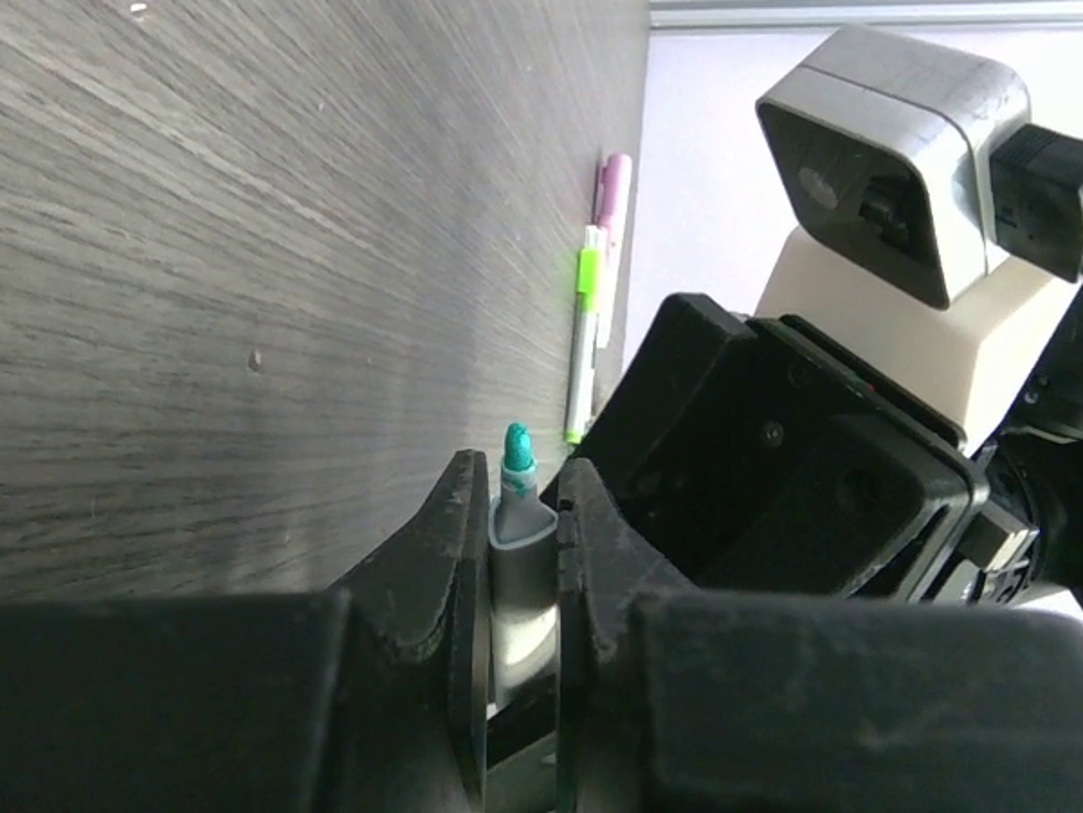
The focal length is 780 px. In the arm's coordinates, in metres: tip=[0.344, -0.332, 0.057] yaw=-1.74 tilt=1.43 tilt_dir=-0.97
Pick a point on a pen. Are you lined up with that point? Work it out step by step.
Pen: pixel (586, 316)
Going straight down, the gripper lands at: (518, 478)
Gap right in the image ≈ 0.289 m
Gap up in the image ≈ 0.025 m
Image right, in the arm's axes = (cos(yaw), sin(yaw)) = (cos(-1.74), sin(-1.74)) = (-0.168, -0.986)
Image up, in the arm's axes = (-sin(yaw), cos(yaw)) = (0.986, -0.168)
Move = gap right × image right + gap up × image up = 0.289 × (-0.168, -0.986) + 0.025 × (0.986, -0.168) = (-0.024, -0.289) m
Target = tip + move = (0.344, -0.332) + (-0.024, -0.289) = (0.320, -0.621) m
Length of the move = √((-0.024)² + (-0.289)²) = 0.290 m
Lined up (within 0.02 m)? 0.290 ≥ 0.02, so no
